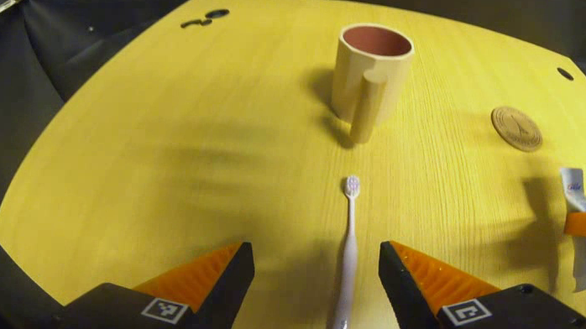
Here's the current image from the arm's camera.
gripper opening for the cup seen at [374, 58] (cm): 7.0
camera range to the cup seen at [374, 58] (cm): 22.7
